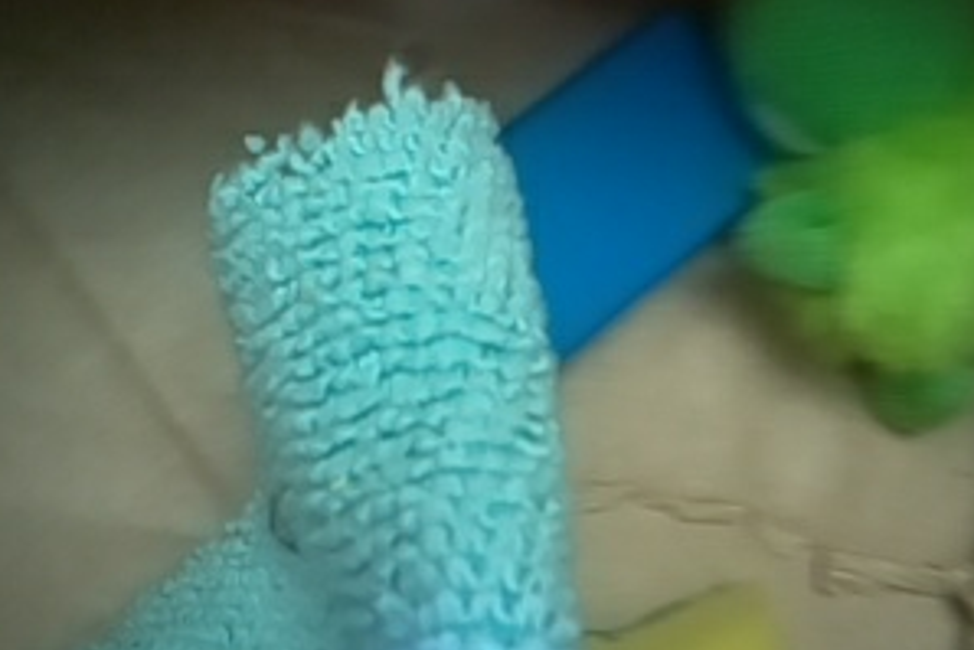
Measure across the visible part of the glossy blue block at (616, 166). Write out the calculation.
Real size ≈ 2.9 cm
Edge pixels: (559, 89), (686, 259)
Size in the image = sqrt((686 - 559)^2 + (259 - 89)^2) = 212 px
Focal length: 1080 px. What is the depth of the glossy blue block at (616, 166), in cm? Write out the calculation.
Distance = focal length * real size / size in the image = 1080 * 2.9 / 212 = 14.8 cm
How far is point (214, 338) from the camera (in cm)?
15.0
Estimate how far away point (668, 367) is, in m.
0.163
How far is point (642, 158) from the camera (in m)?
0.145
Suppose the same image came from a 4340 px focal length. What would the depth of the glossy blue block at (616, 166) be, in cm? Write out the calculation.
Distance = focal length * real size / size in the image = 4340 * 2.9 / 212 = 59.4 cm
